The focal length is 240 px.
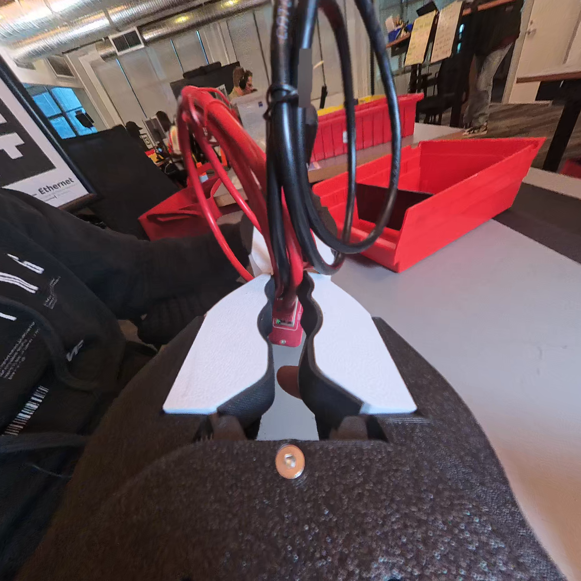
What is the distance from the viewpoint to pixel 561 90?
55.98 inches

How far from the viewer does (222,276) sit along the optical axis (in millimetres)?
421

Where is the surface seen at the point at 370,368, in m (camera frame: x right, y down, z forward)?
(0.024, 0.024, 0.074)

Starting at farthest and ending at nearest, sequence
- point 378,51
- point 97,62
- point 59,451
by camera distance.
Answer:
point 97,62
point 59,451
point 378,51

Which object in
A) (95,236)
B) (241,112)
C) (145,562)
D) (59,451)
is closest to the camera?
(145,562)

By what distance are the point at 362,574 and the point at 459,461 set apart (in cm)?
3.1

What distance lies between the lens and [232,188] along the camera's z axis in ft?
0.512

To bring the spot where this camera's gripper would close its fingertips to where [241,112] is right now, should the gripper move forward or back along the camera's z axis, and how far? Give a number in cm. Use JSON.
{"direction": "forward", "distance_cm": 112.4}

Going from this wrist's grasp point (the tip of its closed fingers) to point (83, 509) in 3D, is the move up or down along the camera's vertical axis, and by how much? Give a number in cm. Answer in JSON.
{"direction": "down", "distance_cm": 5.0}

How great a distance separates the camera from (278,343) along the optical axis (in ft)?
0.531

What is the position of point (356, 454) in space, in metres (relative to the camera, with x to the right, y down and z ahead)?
(0.014, 0.034, 0.051)

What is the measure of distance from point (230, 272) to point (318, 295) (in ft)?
1.107

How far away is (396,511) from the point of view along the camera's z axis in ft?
0.141

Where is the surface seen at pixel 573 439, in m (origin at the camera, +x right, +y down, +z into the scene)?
(0.204, 0.107, 0.176)

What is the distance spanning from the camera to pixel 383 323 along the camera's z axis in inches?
3.58

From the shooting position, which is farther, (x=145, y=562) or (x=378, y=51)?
(x=378, y=51)

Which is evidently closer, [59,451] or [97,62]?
[59,451]

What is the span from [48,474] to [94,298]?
205mm

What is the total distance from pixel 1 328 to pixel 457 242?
0.573 m

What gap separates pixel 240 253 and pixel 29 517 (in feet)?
1.071

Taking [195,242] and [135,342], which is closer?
[135,342]

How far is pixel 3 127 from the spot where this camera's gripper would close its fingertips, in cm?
72.9

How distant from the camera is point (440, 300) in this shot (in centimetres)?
30.4

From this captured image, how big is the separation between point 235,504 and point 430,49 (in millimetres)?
3299

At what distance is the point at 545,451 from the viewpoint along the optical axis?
0.175 metres

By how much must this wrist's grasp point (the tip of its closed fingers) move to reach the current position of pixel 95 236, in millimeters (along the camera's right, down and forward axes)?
(-283, -71, 211)

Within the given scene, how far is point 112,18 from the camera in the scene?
12.992 ft
